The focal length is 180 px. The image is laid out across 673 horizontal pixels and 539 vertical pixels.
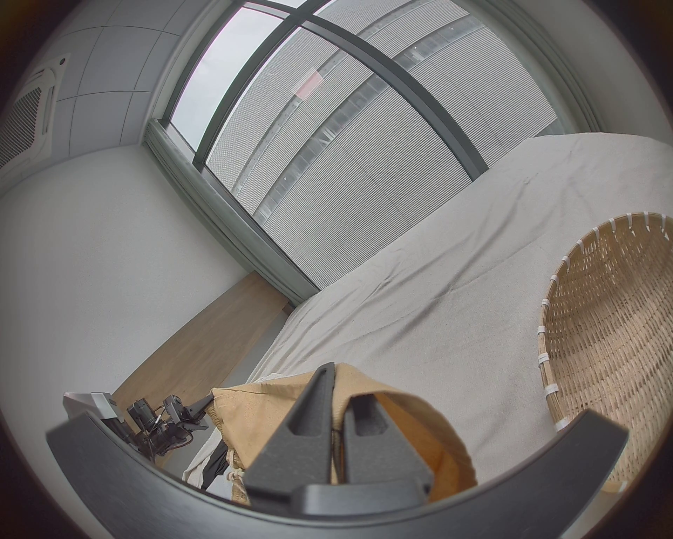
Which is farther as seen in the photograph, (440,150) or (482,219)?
(440,150)

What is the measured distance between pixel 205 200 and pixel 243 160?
17.02 inches

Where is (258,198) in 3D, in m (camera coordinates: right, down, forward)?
(-0.600, -0.552, 1.290)

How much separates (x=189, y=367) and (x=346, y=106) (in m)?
1.71

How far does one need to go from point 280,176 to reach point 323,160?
332 mm

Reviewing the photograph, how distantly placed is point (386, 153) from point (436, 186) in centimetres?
34.6

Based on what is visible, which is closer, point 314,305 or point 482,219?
point 482,219

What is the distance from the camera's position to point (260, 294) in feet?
4.37

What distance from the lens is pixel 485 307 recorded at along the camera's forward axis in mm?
258

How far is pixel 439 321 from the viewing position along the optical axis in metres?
0.33

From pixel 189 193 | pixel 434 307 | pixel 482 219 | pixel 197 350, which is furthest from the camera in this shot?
pixel 189 193

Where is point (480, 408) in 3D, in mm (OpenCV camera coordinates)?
(178, 171, 151)

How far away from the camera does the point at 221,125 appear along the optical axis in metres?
1.07

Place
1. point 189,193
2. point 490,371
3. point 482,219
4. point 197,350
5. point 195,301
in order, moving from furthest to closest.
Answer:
point 189,193 > point 195,301 > point 197,350 > point 482,219 > point 490,371

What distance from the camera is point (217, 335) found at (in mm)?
952

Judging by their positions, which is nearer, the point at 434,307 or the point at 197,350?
the point at 434,307

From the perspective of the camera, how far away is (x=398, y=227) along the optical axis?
42.33 inches

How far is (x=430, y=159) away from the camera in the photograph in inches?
33.82

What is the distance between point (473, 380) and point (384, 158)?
109.2 cm

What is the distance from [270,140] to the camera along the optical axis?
105.6 centimetres

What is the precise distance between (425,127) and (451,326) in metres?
1.07

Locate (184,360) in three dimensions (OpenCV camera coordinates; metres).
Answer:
(-0.812, 0.483, 0.736)

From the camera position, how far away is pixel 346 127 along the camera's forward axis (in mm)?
910
